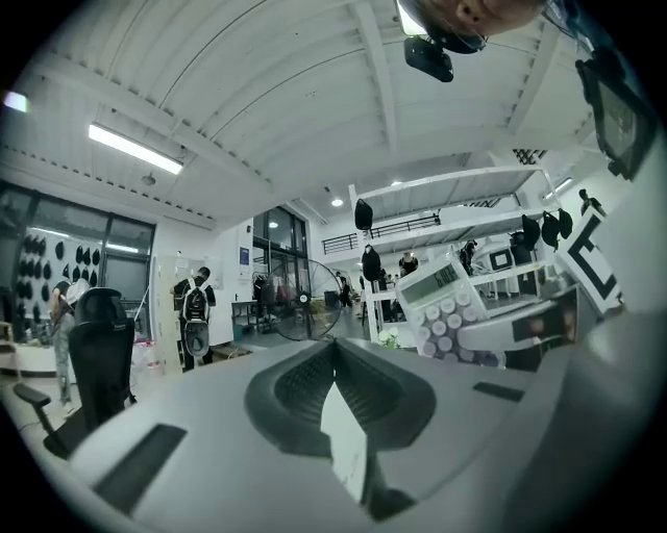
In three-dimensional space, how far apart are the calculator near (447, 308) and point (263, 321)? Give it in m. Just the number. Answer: 4.42
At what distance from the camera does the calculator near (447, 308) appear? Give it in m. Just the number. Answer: 0.15
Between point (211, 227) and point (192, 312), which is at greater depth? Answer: point (211, 227)
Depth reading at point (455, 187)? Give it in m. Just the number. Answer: 1.15
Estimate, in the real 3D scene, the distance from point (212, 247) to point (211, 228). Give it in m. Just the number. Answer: 0.42
